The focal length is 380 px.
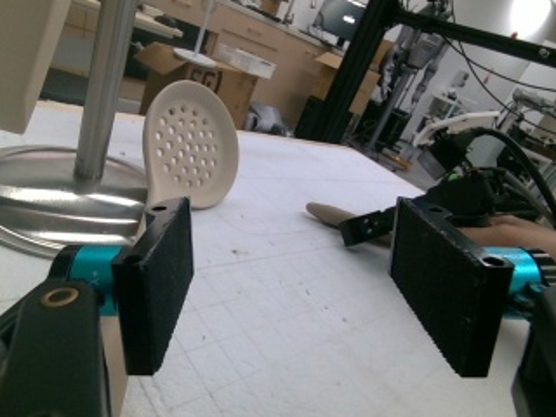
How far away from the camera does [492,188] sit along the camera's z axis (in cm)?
32.1

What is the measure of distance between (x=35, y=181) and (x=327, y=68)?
3174 mm

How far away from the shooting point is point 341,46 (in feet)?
11.750

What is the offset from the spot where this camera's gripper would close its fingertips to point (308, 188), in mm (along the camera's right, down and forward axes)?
(33, -31, 344)

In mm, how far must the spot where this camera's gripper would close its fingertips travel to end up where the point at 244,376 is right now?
104

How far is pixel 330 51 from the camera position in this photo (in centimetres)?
329.5

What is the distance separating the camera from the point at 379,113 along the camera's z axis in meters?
3.581

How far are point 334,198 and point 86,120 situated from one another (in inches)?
11.83

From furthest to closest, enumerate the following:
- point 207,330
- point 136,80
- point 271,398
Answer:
point 136,80
point 207,330
point 271,398

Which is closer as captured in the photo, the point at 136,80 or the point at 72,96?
the point at 72,96

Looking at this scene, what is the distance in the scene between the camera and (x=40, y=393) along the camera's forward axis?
0.148 feet

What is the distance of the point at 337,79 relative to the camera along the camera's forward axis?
4.818 ft

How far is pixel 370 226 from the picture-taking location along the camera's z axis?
13.40 inches

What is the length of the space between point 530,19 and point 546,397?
6.455 meters

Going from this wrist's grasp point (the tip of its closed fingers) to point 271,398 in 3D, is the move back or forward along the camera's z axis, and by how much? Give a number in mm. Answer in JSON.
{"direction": "forward", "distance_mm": 64}

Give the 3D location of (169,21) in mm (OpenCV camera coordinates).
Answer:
(-480, -824, 1629)

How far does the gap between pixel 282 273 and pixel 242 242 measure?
40mm

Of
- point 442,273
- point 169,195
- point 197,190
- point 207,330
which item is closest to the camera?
point 442,273

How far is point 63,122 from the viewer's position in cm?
35.2

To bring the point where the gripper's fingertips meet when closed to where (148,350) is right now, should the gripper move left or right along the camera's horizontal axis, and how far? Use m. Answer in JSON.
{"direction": "left", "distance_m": 0.029}

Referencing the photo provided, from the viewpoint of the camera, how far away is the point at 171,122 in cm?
29.5

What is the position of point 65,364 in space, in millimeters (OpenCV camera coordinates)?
(-29, 21, 49)

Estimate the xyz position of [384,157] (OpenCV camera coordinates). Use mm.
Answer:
(1028, -497, 3709)

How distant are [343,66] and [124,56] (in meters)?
1.350

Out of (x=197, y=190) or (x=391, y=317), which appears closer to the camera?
(x=391, y=317)

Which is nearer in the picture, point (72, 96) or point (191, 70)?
point (72, 96)

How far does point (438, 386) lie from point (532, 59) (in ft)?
3.671
